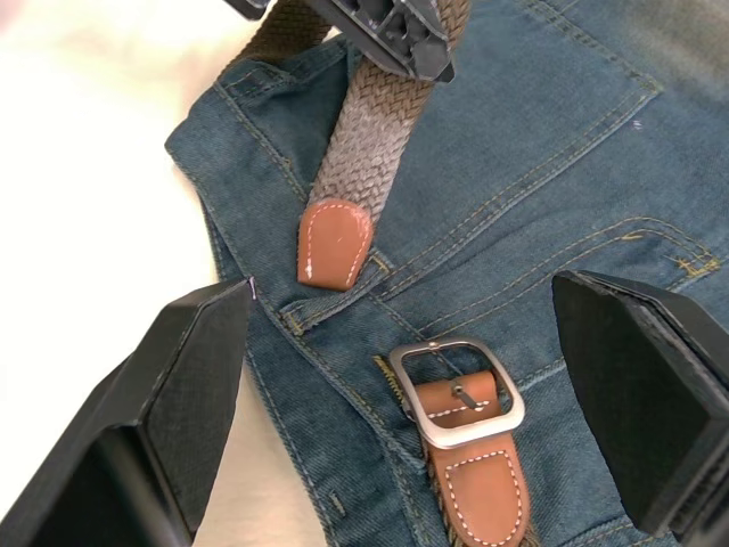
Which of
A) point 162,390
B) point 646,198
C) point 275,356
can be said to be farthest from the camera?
point 646,198

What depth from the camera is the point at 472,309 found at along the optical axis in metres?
0.198

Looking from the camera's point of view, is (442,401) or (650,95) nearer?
(442,401)

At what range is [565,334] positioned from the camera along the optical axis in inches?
3.81

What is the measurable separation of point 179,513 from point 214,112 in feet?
0.651

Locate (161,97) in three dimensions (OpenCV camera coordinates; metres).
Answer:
(-0.128, -0.107, 0.274)

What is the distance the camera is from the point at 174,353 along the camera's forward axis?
6.6cm

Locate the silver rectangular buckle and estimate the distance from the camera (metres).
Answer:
[457, 392], 0.166 metres

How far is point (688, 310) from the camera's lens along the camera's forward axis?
0.229 feet

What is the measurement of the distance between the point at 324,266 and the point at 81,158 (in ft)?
0.566

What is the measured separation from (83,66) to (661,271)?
1.175 feet

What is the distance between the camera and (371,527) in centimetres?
14.9

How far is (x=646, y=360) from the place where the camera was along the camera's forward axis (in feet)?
0.221

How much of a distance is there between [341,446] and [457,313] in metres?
0.074

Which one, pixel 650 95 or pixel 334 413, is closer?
pixel 334 413

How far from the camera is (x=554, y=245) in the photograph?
21.2cm

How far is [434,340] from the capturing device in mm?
185

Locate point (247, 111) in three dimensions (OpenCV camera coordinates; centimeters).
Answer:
(-6.1, -8.1, 22.5)
